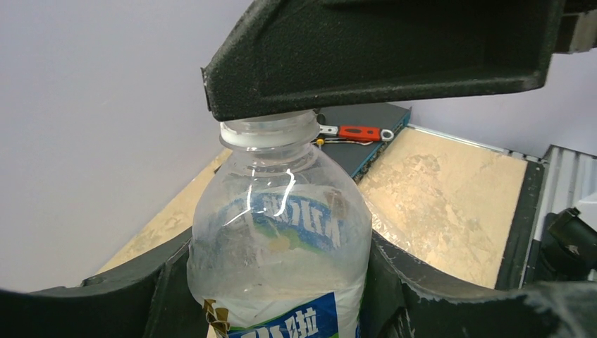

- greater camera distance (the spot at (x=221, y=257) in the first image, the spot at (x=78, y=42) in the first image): The spot at (x=78, y=42) in the first image
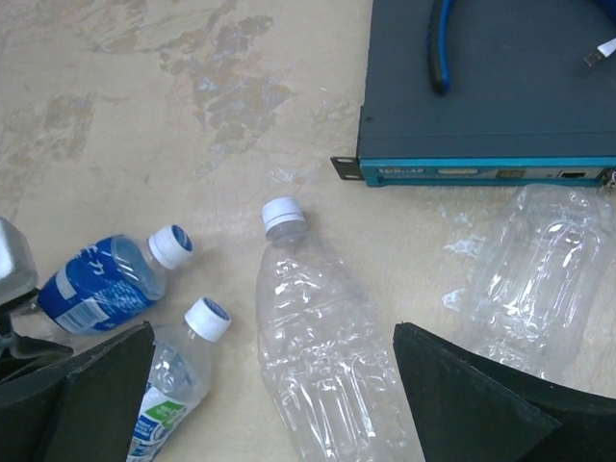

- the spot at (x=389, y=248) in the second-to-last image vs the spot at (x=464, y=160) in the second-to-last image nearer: The spot at (x=389, y=248) in the second-to-last image
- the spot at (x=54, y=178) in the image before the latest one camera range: 54.6 centimeters
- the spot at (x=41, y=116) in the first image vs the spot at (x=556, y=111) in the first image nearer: The spot at (x=41, y=116) in the first image
